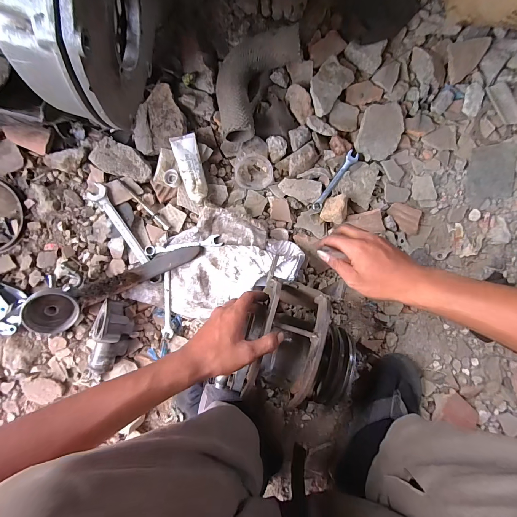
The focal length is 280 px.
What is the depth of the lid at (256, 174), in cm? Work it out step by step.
Edges: (234, 172), (273, 172)
Actual size across the view ≈ 7.6 cm
Apparent size = 273 − 234 = 39 px
Distance = focal length × actual size / apparent size = 280 × 7.6 / 39 = 54.6 cm
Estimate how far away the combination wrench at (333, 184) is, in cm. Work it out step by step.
Edges: (356, 151), (315, 211)
Actual size across the view ≈ 14.4 cm
Apparent size = √((356 − 315)² + (211 − 151)²) = 73 px
Distance = focal length × actual size / apparent size = 280 × 14.4 / 73 = 55.2 cm
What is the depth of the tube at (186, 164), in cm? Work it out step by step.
Edges: (181, 136), (201, 205)
Actual size across the view ≈ 13.3 cm
Apparent size = √((201 − 181)² + (205 − 136)²) = 72 px
Distance = focal length × actual size / apparent size = 280 × 13.3 / 72 = 51.7 cm
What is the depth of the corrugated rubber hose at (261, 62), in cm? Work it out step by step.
Edges: (297, 23), (225, 140)
Actual size across the view ≈ 24.7 cm
Apparent size = √((297 − 225)² + (140 − 23)²) = 137 px
Distance = focal length × actual size / apparent size = 280 × 24.7 / 137 = 50.5 cm
